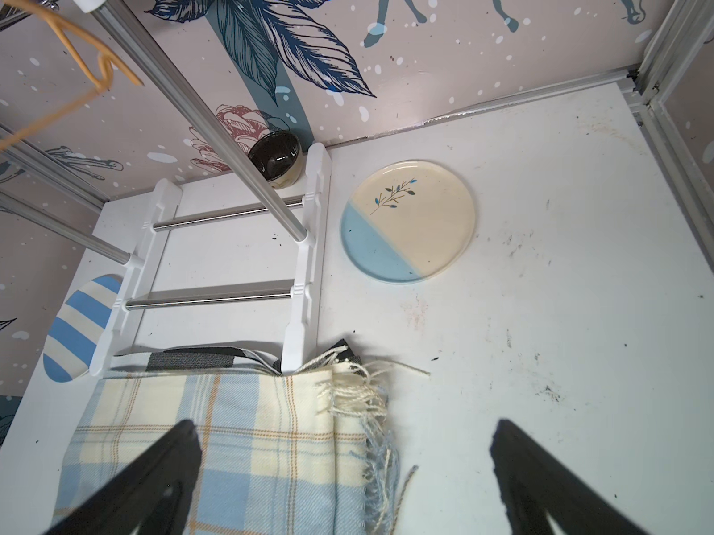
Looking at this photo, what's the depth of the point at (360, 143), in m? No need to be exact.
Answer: 0.59 m
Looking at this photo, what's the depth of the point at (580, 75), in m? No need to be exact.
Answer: 0.53 m
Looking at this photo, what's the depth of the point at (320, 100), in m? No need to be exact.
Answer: 0.57 m
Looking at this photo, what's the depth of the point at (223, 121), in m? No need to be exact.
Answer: 0.61 m
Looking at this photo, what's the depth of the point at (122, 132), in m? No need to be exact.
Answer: 0.62 m
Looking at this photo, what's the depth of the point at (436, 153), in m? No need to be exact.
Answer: 0.53 m
